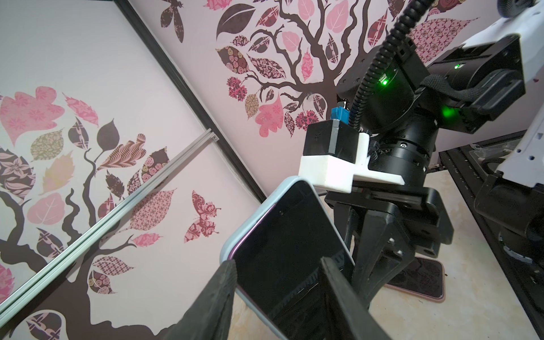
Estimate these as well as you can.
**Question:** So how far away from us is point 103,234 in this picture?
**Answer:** About 47.3 centimeters

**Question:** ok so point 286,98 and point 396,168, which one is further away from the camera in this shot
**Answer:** Point 286,98

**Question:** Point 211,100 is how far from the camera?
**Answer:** About 78.7 centimeters

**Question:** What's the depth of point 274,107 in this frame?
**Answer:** About 70.4 centimeters

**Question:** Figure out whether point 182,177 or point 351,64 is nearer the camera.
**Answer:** Point 351,64

